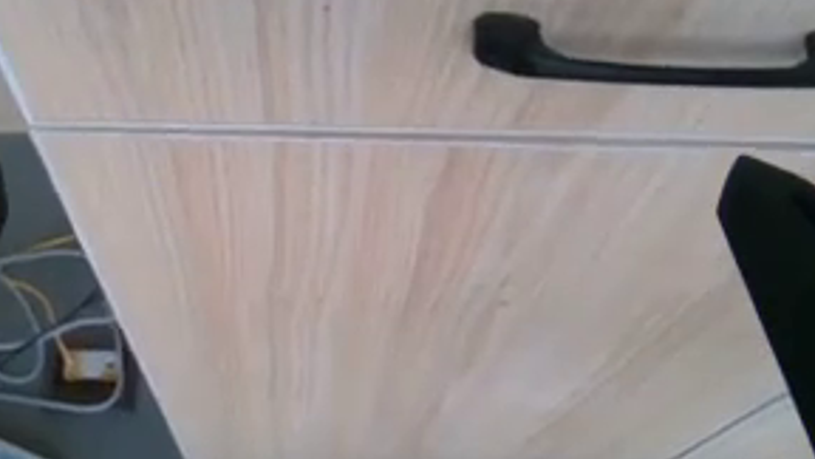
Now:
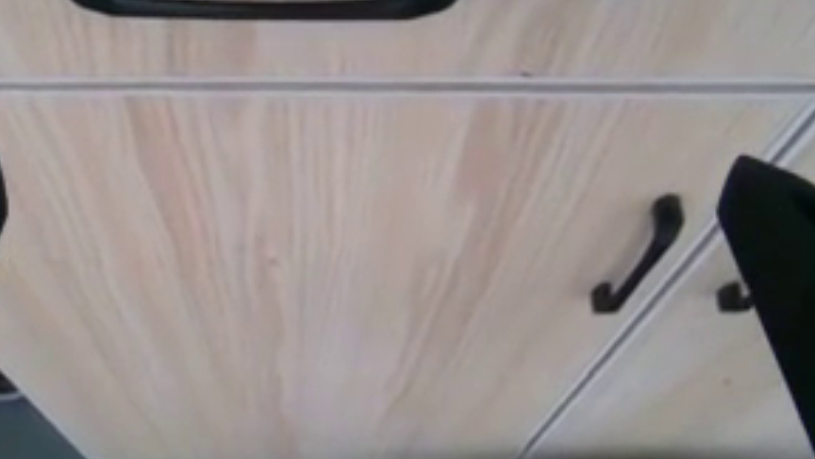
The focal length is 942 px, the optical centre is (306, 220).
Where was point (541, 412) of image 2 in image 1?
[687, 441]
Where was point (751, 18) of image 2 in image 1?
out of view
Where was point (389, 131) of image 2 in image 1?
[701, 185]
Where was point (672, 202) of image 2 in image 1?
out of view
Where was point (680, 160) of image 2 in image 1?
out of view
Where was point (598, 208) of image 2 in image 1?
out of view
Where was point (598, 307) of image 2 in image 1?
out of view
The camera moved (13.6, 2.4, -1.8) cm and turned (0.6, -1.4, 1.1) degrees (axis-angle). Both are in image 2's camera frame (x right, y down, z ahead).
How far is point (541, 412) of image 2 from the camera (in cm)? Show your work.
In image 1: (687, 441)
Lens distortion: small
With the camera's turn undone = (687, 441) rotated by (-0.6, 1.4, -1.1) degrees = (719, 446)
Shift in x = 719 - 541 = 178 px
Pixels from centre = 719 - 306 = 413 px
Depth = (focal length · move right - pixels from centre · move ahead) / shift = (942 · 13.6 - 413 · (-1.8)) / 178 = (12811.2 - (-743.4)) / 178 = 13554.6 / 178 = 76.1 cm
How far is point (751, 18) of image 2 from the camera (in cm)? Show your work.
In image 1: out of view, so can't triangulate
Estimated depth ≈ 33.3 cm
